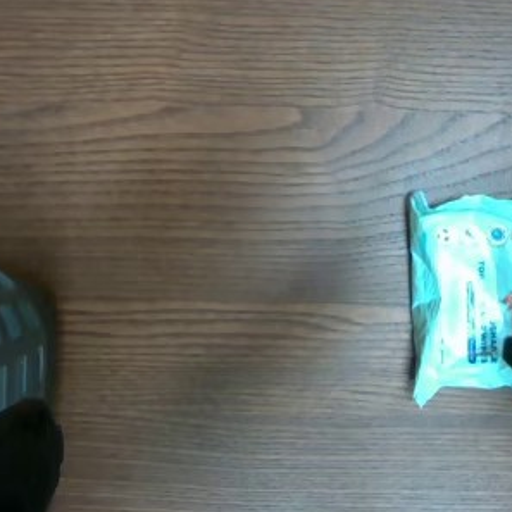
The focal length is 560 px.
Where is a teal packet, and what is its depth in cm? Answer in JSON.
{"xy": [471, 233], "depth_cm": 33.2}
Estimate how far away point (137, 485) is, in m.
0.354
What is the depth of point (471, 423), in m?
0.358
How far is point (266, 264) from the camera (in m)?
0.353
